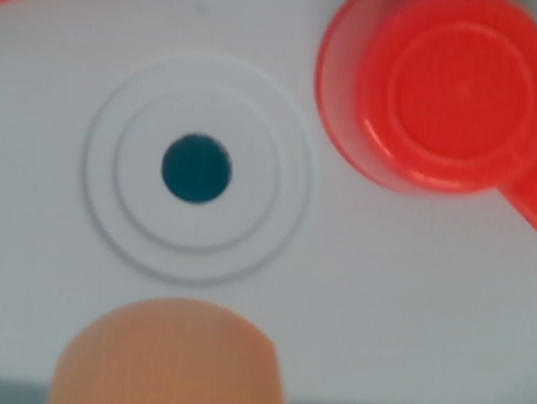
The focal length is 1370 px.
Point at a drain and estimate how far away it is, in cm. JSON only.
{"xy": [199, 154], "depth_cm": 35.3}
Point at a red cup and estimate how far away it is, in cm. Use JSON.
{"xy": [438, 75], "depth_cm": 30.4}
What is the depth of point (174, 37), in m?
0.350
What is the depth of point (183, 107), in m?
0.351
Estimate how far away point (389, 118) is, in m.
0.304
